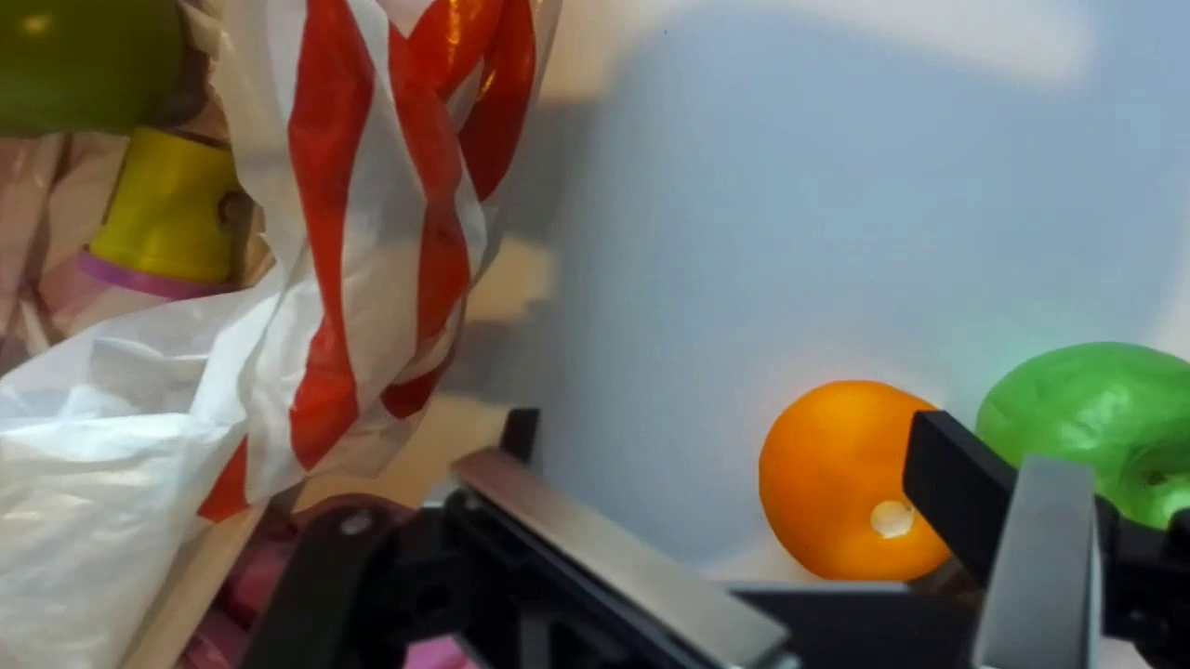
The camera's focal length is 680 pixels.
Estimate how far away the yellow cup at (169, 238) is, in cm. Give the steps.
Physical size ≈ 5.8 cm
Endpoints: (157, 295), (193, 138)
Size in the image = √((193 - 157)² + (295 - 138)²) = 161 px
Depth = focal length · physical size / size in the image = 680 · 5.8 / 161 = 24.5 cm
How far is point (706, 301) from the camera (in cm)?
28.0
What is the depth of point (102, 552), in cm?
21.2
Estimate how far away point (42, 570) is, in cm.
20.9
